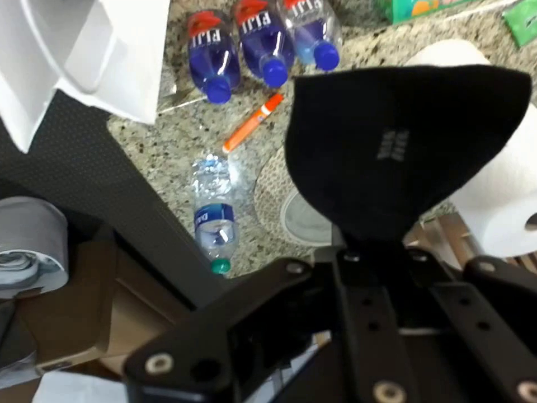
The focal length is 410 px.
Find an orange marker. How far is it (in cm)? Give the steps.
Pixel: (252, 123)
Opposite edges: (223, 150), (281, 94)
Apparent span = sqrt((281 - 223)**2 + (150 - 94)**2) = 81 px
Actual span ~ 12.3 cm
Distance = focal length * actual span / apparent span = 410 * 12.3 / 81 = 62.3 cm
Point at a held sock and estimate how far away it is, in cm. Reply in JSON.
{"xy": [400, 146], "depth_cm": 11.4}
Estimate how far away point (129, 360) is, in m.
0.085
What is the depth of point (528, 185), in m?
0.424
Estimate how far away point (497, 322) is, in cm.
9.1
